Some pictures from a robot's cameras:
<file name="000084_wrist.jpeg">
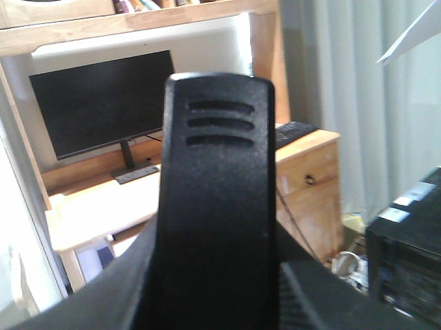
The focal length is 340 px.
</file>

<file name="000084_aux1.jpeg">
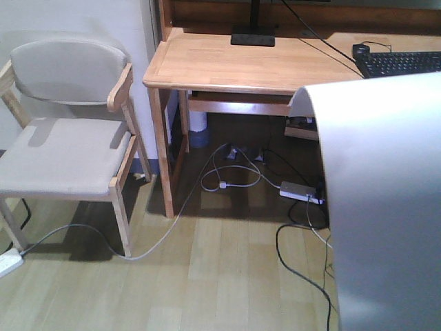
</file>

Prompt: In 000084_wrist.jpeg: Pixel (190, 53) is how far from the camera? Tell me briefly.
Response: Along the camera's viewing axis, pixel (190, 53) is 63.7 inches out.

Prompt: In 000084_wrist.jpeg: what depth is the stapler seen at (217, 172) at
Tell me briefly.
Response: The stapler seen at (217, 172) appears at a camera distance of 3.4 inches.

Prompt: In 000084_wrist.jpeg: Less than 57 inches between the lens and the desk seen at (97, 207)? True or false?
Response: True

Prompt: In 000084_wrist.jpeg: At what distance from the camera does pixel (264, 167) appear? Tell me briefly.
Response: The distance between the lens and pixel (264, 167) is 3.7 inches.

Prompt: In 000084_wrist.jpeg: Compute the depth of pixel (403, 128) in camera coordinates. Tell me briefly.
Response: Along the camera's viewing axis, pixel (403, 128) is 56.1 inches out.

